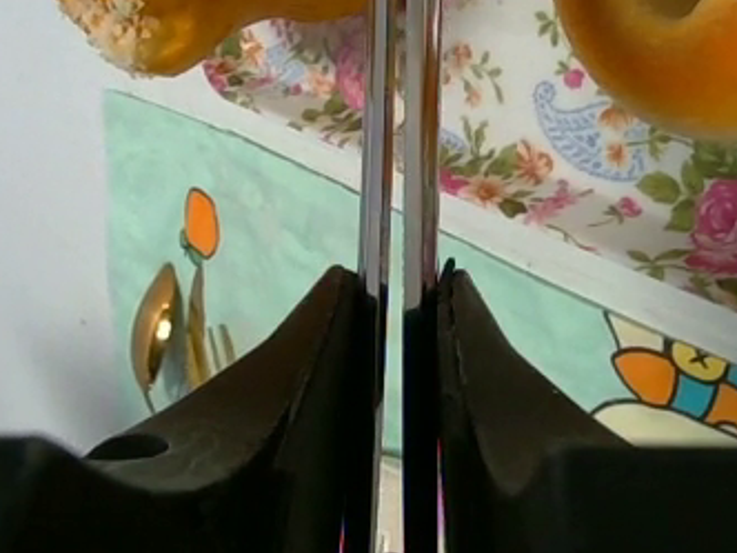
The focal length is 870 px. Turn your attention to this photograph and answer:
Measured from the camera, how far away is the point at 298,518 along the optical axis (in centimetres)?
7.9

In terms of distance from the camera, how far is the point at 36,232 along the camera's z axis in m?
0.616

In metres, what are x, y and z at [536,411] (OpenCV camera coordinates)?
(0.017, 0.013, 0.087)

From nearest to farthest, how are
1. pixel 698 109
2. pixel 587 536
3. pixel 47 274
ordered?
pixel 587 536 < pixel 698 109 < pixel 47 274

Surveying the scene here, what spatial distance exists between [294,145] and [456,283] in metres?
0.222

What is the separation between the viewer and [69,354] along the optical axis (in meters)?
0.613

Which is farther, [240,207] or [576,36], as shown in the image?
[240,207]

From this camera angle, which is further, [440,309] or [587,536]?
[440,309]

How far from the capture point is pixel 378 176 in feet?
0.443

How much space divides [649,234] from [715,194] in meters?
0.020

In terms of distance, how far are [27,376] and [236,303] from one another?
0.360 m

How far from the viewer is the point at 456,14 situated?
10.19 inches

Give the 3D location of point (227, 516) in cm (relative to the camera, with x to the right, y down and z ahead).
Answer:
(-0.8, 1.4, 5.4)

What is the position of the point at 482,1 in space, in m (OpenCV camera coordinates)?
(0.034, -0.081, 0.249)

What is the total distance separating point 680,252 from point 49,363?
542 mm

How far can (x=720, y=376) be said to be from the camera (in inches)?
8.63

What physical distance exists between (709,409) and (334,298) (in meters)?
0.139

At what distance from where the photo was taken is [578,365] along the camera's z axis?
0.256m

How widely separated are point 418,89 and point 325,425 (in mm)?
57

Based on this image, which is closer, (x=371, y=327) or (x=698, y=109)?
(x=371, y=327)

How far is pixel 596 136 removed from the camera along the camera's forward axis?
0.756 ft

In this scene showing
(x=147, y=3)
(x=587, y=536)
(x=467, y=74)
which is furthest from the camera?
(x=467, y=74)

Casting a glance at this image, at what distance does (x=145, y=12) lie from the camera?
8.23 inches
